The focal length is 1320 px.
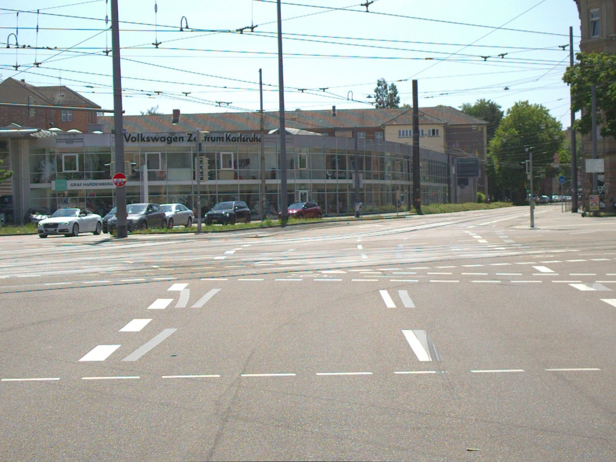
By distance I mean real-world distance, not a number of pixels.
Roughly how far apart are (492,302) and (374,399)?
9.38m

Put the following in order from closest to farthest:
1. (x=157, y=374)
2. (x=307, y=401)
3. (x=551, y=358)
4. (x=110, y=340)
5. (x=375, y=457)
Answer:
(x=375, y=457) → (x=307, y=401) → (x=157, y=374) → (x=551, y=358) → (x=110, y=340)

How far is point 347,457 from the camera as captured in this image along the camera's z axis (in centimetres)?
810

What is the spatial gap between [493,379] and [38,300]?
33.4 ft

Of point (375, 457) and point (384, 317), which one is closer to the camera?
point (375, 457)

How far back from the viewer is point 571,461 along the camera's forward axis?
7.90m

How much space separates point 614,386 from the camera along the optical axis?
11.3 metres

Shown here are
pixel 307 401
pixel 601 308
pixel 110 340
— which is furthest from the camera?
pixel 601 308

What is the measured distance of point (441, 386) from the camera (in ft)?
37.0

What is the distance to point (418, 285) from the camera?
22.8 m

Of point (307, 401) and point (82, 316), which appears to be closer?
point (307, 401)

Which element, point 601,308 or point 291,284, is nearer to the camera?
point 601,308

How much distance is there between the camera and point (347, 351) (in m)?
13.8

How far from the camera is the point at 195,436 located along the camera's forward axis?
343 inches

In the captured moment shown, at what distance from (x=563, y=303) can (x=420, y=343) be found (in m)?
5.66

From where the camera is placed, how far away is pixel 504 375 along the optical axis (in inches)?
467

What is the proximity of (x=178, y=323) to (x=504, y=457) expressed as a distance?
9.24 metres

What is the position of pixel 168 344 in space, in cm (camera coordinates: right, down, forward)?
(-154, 124, 1452)

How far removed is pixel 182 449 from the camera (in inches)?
328

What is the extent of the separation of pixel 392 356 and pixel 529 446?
5.01 metres

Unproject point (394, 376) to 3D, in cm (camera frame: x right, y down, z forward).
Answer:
(77, 129, 1177)

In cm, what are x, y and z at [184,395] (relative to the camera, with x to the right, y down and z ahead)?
(-100, 132, 1066)

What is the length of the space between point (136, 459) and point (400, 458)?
1.60 metres
